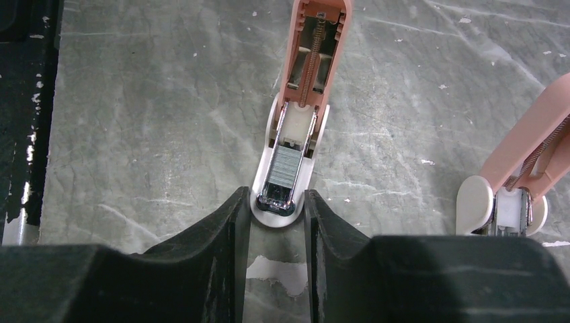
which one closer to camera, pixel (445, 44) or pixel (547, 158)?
Pixel (547, 158).

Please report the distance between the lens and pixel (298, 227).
92 mm.

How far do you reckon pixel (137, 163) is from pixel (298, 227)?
110 mm.

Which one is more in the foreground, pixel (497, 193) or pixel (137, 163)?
Pixel (497, 193).

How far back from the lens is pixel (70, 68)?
170 mm.

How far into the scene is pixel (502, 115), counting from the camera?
166 mm.

